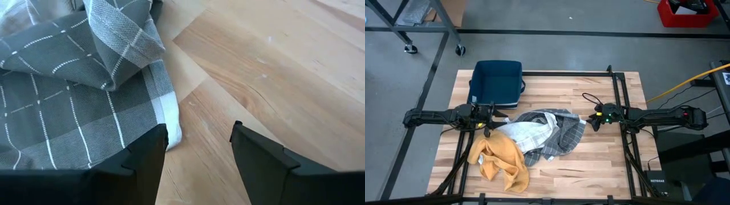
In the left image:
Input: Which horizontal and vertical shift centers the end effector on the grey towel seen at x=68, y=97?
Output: Needs 9.9 centimetres left and 0.8 centimetres up to point at the grey towel seen at x=68, y=97.
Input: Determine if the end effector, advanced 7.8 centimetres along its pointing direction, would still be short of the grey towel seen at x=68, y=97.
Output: Nope.
